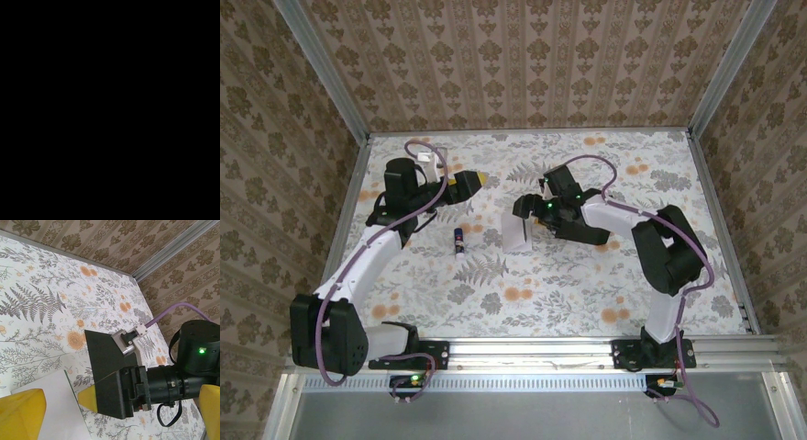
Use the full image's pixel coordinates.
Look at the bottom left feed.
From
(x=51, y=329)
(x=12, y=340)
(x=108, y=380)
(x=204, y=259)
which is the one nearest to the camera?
(x=108, y=380)

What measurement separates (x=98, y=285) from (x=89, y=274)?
1.80 inches

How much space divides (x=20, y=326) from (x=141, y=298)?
22.84 inches

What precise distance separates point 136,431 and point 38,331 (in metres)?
0.33

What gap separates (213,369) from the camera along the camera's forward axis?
24.1 centimetres

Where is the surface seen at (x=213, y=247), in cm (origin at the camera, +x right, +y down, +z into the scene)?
(41.8, -33.1, 69.5)

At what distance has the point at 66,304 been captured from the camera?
452 mm

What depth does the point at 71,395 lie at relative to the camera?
28.6cm

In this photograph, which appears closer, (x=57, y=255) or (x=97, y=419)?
(x=97, y=419)

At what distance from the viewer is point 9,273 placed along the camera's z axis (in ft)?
1.24

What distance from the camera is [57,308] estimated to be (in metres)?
0.43

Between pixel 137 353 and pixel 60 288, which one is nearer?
pixel 137 353

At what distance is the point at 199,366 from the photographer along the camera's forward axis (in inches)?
9.27

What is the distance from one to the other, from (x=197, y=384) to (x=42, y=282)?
390 mm

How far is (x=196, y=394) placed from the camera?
262mm

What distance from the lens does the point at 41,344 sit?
35.6 centimetres

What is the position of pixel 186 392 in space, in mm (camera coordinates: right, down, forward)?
(113, 92, 258)
